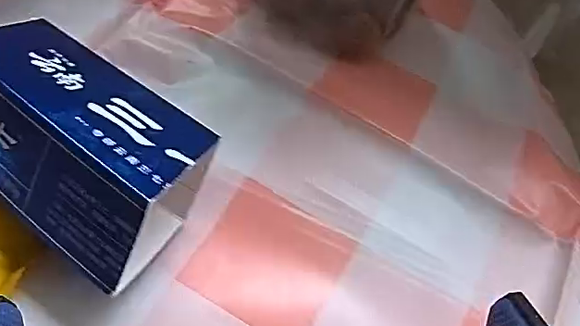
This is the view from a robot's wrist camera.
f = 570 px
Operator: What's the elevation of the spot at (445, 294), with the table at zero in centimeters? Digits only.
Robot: 0.0
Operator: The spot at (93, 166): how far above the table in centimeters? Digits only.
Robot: 5.2
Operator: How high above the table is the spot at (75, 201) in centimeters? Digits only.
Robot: 4.2
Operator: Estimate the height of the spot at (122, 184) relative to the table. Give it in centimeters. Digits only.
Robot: 5.2
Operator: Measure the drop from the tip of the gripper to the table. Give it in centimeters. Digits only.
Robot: 8.3
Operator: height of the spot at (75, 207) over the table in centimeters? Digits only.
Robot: 4.0
